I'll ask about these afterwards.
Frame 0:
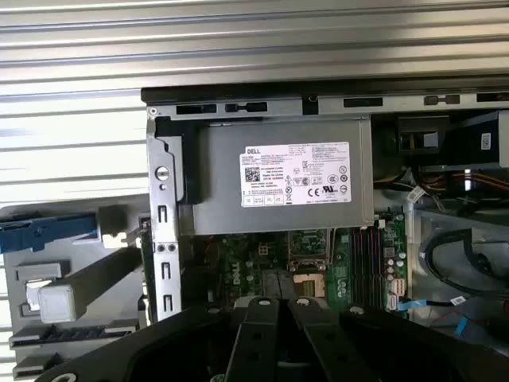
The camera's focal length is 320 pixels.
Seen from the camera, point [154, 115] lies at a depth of 20.9 cm.
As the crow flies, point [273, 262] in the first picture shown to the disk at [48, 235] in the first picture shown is 22.5 cm.
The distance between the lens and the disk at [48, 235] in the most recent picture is 26.3 cm.
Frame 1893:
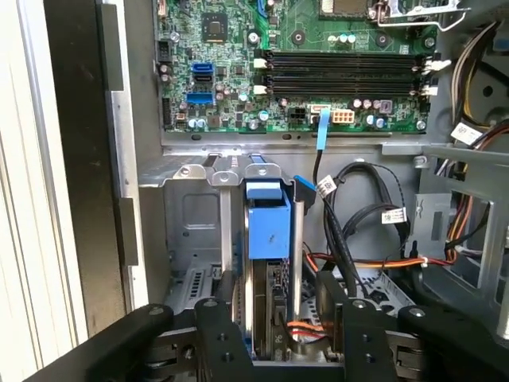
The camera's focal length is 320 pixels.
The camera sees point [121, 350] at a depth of 8.7 cm.
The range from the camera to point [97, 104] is 12.4 cm.
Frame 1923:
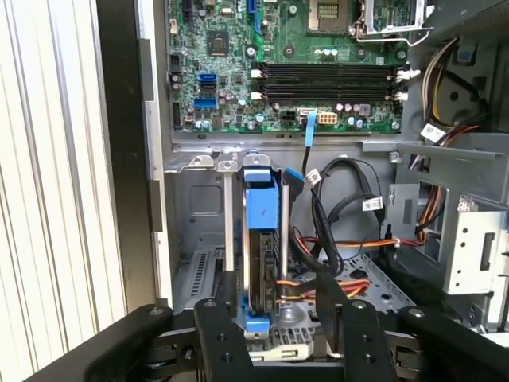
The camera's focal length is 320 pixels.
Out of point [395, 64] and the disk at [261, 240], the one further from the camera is point [395, 64].
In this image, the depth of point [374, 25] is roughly 31.7 cm.
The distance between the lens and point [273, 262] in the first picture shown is 36.5 cm.
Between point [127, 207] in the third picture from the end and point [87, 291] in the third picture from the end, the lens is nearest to point [87, 291] in the third picture from the end.
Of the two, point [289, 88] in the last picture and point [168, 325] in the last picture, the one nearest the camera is point [168, 325] in the last picture.
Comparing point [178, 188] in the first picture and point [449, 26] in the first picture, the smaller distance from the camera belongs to point [178, 188] in the first picture.
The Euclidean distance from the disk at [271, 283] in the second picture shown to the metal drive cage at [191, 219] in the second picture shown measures 16.3 cm.
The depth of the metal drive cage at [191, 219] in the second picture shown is 31.4 cm.
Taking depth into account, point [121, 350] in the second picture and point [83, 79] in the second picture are 10.0 cm apart.
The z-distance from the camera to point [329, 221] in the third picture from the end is 22.4 cm.
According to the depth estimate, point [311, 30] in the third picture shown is 31.5 cm from the camera.
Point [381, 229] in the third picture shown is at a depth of 32.2 cm.
